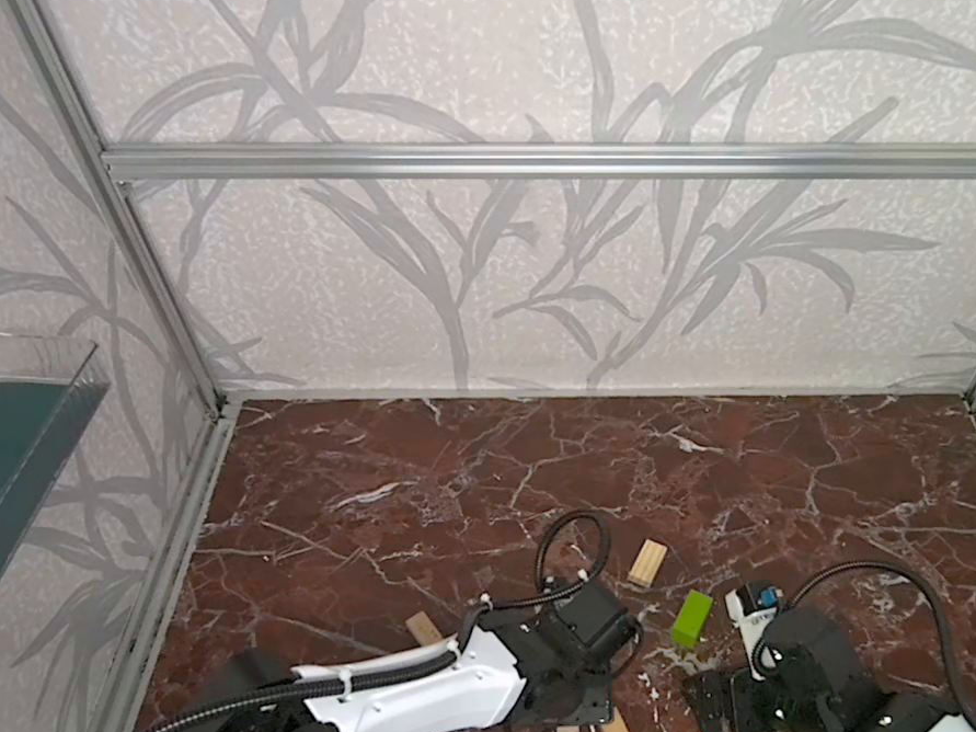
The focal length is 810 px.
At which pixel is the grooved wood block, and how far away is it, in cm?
(652, 553), 104.1 cm
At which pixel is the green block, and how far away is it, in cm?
(691, 616), 97.9 cm
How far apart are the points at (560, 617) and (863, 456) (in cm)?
65.9
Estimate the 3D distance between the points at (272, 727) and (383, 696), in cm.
6.9
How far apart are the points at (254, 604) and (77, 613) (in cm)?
19.6
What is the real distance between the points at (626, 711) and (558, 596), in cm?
27.5
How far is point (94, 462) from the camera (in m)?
0.99
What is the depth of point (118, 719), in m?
0.94
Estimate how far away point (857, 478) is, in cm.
115.2
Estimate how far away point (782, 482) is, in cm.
114.2
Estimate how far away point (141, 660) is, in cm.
98.5
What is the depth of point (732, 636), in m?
0.98
